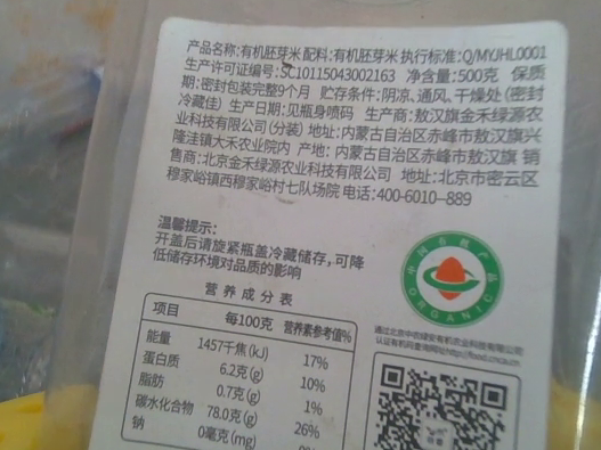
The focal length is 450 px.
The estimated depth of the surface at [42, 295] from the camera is 0.334 metres.
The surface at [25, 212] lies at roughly 0.386 metres from the camera.
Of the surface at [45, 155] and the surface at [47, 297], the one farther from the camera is the surface at [45, 155].
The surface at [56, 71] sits 0.461 metres from the camera.
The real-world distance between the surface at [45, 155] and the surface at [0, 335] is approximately 0.196 metres.
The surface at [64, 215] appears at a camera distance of 0.389 metres.
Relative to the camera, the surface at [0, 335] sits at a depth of 0.312 metres.
